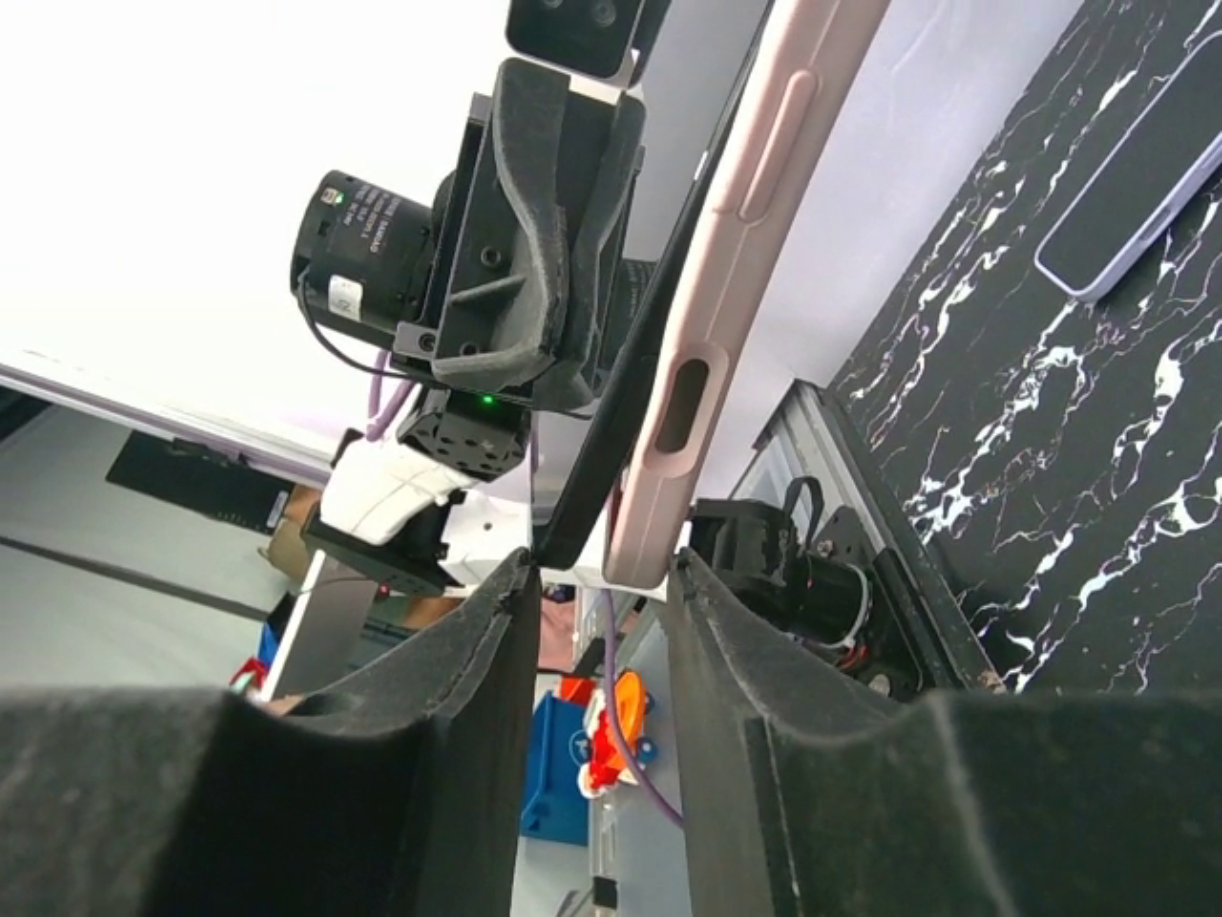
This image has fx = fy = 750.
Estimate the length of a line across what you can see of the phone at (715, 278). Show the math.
Actual span ~ 1.1 cm
Opposite edges: (683, 266), (762, 296)
Apparent span = sqrt((762 - 683)**2 + (296 - 266)**2) = 85 px
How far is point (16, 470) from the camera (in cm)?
298.8
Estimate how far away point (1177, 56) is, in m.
0.455
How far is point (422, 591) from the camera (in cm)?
58.3
